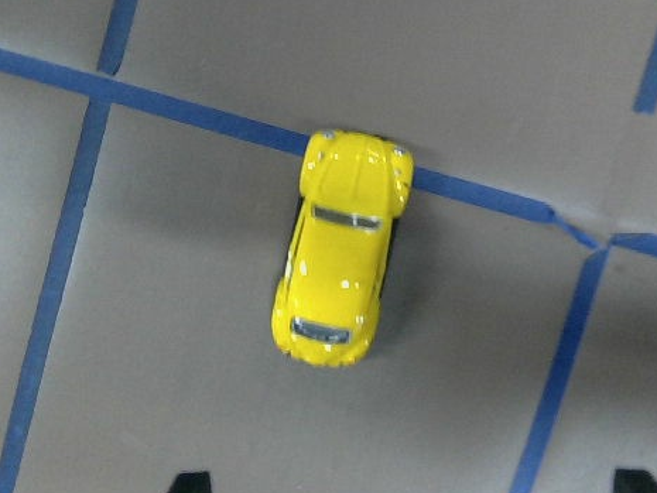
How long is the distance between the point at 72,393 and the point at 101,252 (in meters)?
0.069

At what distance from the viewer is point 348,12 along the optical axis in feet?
0.967

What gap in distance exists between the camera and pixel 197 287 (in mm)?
310

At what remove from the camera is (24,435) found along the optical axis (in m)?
0.320

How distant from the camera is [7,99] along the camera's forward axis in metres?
0.304

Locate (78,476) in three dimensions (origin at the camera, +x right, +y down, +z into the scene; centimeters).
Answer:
(-12.0, 11.1, 32.2)

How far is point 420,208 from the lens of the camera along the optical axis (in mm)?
302

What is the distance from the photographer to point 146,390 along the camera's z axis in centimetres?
31.6

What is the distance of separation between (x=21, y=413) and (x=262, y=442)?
115 millimetres

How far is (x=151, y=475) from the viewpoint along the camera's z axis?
12.60 inches

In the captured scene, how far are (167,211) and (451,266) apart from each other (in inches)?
5.29

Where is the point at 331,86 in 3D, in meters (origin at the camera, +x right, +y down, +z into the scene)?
(0.001, -0.073, 0.299)

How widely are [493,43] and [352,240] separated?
0.113 m

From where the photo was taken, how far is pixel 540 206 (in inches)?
11.76

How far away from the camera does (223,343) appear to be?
0.312 m

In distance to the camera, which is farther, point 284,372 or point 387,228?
point 284,372

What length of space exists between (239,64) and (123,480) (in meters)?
0.205

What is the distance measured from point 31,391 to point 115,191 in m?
0.104

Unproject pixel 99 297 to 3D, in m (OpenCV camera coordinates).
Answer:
(-0.107, 0.024, 0.312)

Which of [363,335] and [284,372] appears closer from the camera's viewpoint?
[363,335]

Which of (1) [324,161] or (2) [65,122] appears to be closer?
(1) [324,161]
